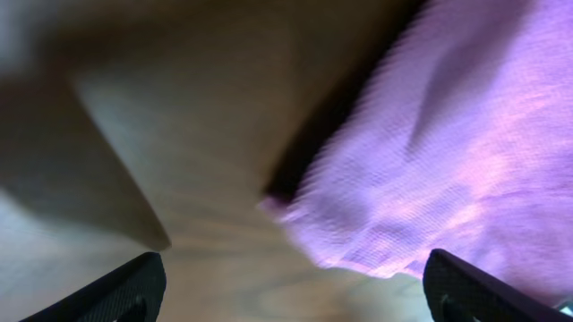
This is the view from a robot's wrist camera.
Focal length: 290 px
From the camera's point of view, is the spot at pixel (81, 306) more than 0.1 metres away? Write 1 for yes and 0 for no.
0
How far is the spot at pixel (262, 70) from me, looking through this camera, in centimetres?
7.5 centimetres
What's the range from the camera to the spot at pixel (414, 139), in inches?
4.3 inches
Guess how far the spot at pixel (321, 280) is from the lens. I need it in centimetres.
18.4 centimetres
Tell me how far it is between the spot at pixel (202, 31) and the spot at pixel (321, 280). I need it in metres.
0.164 metres
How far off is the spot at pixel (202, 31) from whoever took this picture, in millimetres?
63 millimetres
